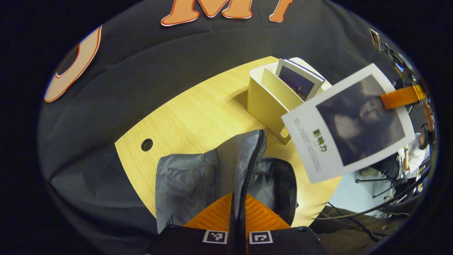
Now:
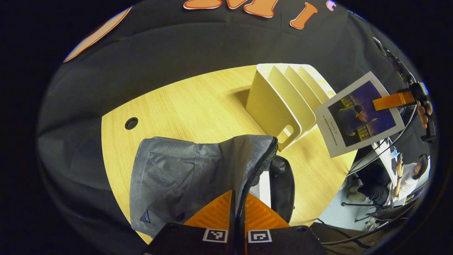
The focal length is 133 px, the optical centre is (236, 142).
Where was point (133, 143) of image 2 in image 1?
[155, 162]
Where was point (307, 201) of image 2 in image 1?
[319, 185]
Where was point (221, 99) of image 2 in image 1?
[223, 106]
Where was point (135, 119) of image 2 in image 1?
[149, 140]
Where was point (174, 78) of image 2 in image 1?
[174, 93]
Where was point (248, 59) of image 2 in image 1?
[239, 60]
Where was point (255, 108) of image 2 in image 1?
[256, 109]
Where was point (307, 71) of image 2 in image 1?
[296, 65]
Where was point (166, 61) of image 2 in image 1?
[162, 80]
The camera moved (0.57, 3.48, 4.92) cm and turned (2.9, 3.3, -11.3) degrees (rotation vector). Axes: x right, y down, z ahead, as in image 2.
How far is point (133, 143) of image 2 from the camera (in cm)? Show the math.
Same point in image 1: (155, 162)
Lens distortion: too large to triangulate
Depth ~ 33.2 cm
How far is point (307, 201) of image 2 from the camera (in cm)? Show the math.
Same point in image 1: (319, 185)
Lens distortion: too large to triangulate
Depth ~ 33.6 cm
